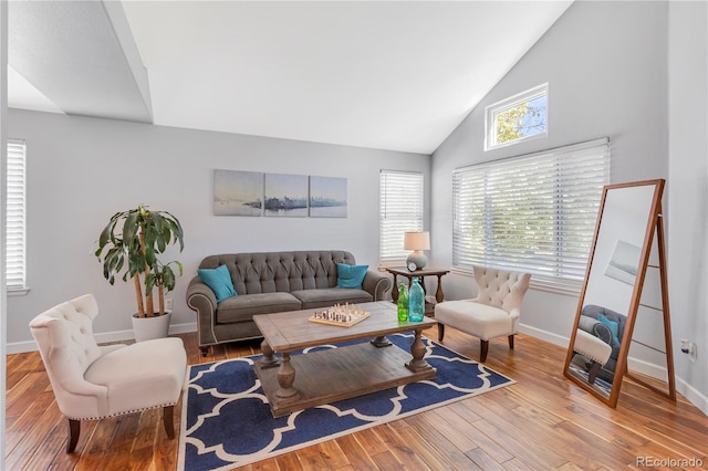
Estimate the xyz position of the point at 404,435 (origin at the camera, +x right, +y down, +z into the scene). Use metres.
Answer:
(0.31, 1.22, 2.08)

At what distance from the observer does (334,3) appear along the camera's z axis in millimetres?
2830

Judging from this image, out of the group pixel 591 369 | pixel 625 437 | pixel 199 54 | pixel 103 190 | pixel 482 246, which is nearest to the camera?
pixel 625 437

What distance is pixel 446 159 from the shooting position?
16.9 feet

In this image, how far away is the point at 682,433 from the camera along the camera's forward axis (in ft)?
6.81

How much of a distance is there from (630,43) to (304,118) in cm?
329

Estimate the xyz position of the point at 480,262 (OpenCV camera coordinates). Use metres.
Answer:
(1.69, 0.36, 4.55)

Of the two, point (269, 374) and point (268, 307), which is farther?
point (268, 307)

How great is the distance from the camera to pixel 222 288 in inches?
143

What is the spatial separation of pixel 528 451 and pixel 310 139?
406 cm

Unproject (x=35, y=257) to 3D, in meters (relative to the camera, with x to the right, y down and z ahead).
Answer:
(-3.28, 0.22, 3.50)

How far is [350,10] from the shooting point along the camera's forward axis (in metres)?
2.91

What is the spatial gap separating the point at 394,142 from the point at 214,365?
371 centimetres

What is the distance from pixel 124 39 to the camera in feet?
7.93

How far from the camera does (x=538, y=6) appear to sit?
3.29 metres

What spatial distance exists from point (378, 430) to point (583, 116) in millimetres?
3406

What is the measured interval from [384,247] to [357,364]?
254 cm

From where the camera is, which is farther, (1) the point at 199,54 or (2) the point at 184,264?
(2) the point at 184,264

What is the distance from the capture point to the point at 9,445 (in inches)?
78.4

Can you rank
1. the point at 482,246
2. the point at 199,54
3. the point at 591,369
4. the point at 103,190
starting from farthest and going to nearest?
the point at 482,246 > the point at 103,190 > the point at 199,54 > the point at 591,369

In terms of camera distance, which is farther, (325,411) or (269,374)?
(269,374)

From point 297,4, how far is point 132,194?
272 centimetres

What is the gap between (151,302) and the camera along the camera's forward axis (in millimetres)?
3453
